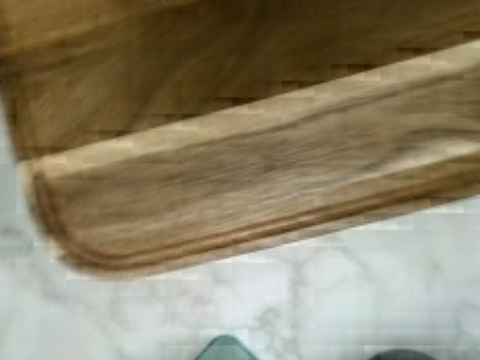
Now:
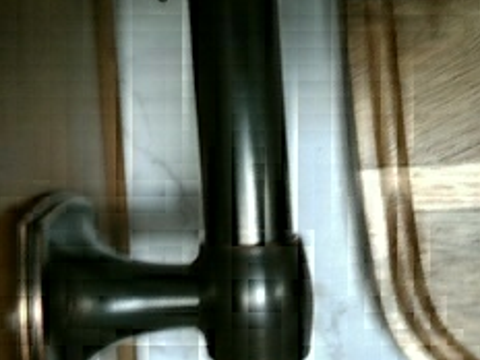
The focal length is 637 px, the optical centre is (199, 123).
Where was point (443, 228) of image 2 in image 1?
[63, 185]
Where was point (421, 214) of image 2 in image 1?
[50, 179]
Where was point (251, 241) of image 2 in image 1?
out of view
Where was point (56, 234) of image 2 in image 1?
out of view
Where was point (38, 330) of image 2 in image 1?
out of view
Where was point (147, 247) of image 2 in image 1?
out of view
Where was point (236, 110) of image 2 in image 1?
out of view
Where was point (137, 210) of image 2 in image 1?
out of view
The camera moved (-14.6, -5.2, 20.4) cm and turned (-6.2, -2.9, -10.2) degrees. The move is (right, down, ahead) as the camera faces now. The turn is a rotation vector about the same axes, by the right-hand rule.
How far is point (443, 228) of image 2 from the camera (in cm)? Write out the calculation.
In image 1: (63, 185)
Lens distortion: small
Corrected for the turn = (63, 185) rotated by (6.2, 2.9, 10.2) degrees = (94, 94)
Disparity in x = 94 - 443 = -349 px
Pixels from centre = 94 - 199 = -105 px
Depth = (focal length * move right - pixels from centre * move ahead) / disparity = (637 * (-14.6) - (-105) * 20.4) / (-349) = (-9300.2 - (-2142)) / (-349) = -7158.2 / (-349) = 20.5 cm
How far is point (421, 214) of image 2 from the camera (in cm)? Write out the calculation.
In image 1: (50, 179)
Lens distortion: small
Corrected for the turn = (50, 179) rotated by (6.2, 2.9, 10.2) degrees = (82, 86)
Disparity in x = 82 - 421 = -339 px
Pixels from centre = 82 - 199 = -117 px
Depth = (focal length * move right - pixels from centre * move ahead) / disparity = (637 * (-14.6) - (-117) * 20.4) / (-339) = (-9300.2 - (-2386.8)) / (-339) = -6913.4 / (-339) = 20.4 cm
